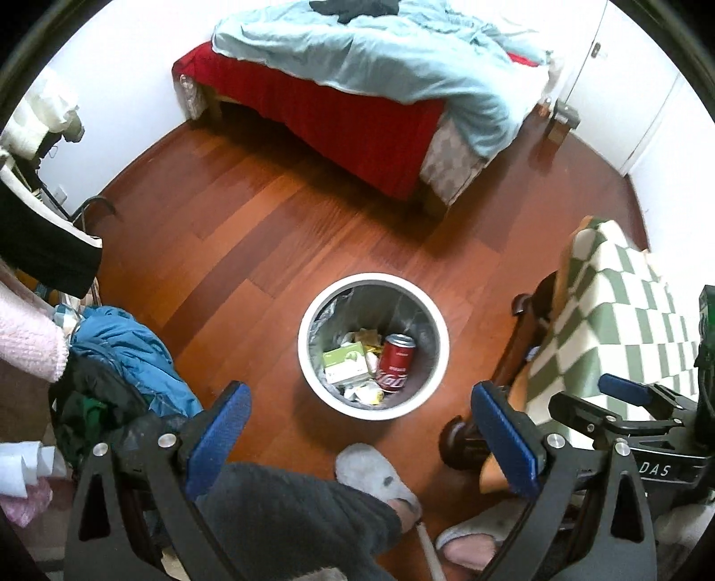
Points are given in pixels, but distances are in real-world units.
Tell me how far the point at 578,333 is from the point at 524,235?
71.8 cm

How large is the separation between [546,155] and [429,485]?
183.4cm

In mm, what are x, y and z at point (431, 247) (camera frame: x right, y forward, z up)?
(227, 853, 179)

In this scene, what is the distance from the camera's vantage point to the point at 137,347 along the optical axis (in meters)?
0.48

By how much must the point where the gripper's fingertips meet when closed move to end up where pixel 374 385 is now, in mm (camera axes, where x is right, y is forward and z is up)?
(30, 422, -135)

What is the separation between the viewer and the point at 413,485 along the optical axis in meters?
0.57

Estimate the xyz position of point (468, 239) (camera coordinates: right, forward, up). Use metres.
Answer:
(0.375, 0.880, 0.220)

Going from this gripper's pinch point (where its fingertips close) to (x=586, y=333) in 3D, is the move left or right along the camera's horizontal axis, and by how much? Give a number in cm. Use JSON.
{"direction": "right", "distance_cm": 35.3}

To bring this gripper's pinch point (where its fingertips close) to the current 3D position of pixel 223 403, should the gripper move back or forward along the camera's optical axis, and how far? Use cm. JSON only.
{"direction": "back", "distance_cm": 3.9}

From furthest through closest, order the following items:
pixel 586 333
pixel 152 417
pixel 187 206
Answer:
pixel 187 206 > pixel 152 417 > pixel 586 333

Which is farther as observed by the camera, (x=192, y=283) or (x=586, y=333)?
(x=192, y=283)

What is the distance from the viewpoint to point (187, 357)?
0.66m

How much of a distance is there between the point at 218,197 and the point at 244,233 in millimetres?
245

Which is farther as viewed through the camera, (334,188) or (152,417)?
(334,188)

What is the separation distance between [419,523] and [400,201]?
997 mm

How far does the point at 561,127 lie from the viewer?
1239 millimetres

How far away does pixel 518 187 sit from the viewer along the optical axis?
1.04m

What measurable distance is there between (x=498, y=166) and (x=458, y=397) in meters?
1.09

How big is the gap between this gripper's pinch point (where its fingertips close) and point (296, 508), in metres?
0.20

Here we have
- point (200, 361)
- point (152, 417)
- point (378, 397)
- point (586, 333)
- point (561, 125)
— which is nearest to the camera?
point (586, 333)

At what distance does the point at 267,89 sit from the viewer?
0.73 meters

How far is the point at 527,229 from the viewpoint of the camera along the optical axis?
3.061ft

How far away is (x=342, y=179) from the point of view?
3.134 feet

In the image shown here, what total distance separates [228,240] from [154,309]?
34.2 cm

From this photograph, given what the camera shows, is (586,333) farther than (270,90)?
No

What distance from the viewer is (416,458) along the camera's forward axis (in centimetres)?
60.0

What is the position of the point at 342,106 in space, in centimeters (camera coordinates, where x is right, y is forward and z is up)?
(-5.2, 65.1, 57.5)
